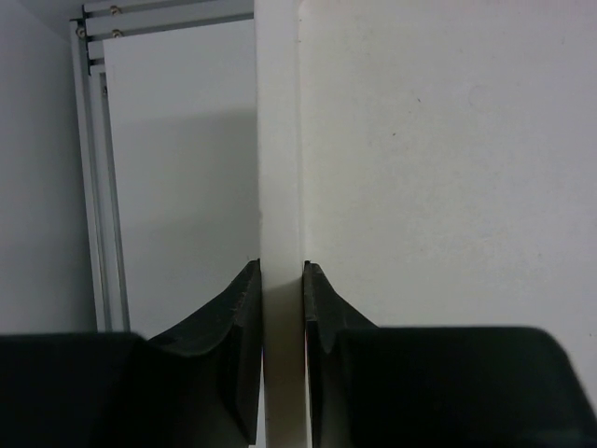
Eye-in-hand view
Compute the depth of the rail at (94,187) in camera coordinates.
44.9 cm
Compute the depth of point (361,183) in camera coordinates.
16.7 cm
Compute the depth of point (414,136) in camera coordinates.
16.6 cm
